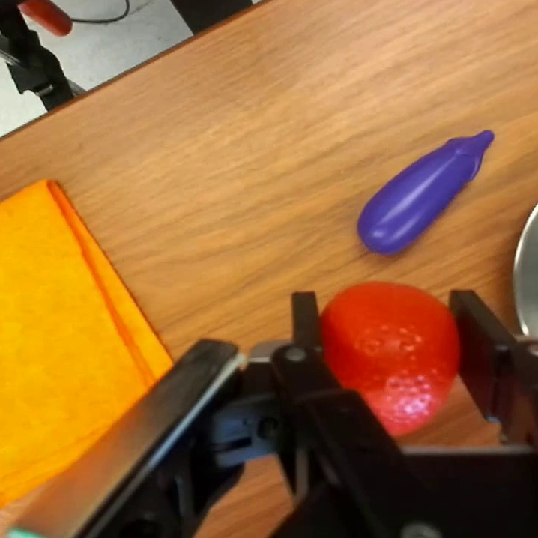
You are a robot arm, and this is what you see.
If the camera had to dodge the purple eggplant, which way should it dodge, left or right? left
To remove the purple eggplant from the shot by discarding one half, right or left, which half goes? right
